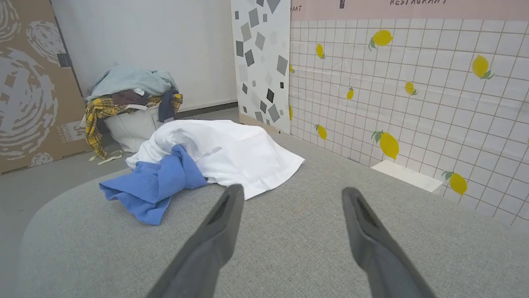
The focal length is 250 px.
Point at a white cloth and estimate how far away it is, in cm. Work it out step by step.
Position in the image: (237, 156)
Edges: (152, 135), (292, 174)
Size in the image = sqrt((292 - 152)**2 + (174 - 135)**2) = 145 px
Actual size ~ 22.6 cm
Distance from the camera = focal length * actual size / size in the image = 250 * 22.6 / 145 = 39.0 cm
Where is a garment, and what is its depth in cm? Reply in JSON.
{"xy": [143, 189], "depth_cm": 33.2}
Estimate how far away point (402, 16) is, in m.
0.748
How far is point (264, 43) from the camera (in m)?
1.263
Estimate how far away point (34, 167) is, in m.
1.237
